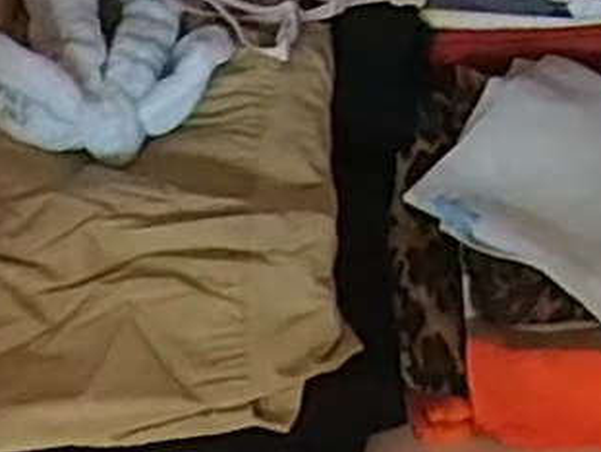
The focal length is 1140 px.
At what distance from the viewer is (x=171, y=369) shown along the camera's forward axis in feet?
1.88

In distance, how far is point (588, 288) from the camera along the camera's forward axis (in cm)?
66.2

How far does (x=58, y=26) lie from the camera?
2.232 ft

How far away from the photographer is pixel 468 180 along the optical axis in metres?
0.71

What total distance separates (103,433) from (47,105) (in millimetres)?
185

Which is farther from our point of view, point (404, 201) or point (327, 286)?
point (404, 201)

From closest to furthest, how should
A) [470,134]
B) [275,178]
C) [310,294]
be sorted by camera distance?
1. [310,294]
2. [275,178]
3. [470,134]

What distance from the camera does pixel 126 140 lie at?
26.17 inches

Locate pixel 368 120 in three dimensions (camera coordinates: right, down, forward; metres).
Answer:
(0.044, -0.069, 0.747)

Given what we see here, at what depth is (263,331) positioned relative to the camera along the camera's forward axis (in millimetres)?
575

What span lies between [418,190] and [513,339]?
11.3 centimetres

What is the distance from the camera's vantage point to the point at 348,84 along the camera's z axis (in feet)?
2.48

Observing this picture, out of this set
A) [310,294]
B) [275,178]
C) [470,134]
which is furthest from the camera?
[470,134]

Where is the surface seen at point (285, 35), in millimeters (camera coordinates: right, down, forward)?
(-10, -120, 715)

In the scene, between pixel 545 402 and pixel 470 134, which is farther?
pixel 470 134

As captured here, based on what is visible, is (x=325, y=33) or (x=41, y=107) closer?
(x=41, y=107)

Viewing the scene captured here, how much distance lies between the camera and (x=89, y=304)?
59.5 cm

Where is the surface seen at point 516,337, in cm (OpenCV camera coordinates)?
(12.5, 6.4, 66.0)

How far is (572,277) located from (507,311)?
0.04 meters

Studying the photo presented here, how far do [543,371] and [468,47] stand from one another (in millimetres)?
305

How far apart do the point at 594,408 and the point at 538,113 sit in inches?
8.28

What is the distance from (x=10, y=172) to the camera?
0.64 metres

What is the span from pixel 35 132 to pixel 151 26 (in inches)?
4.18
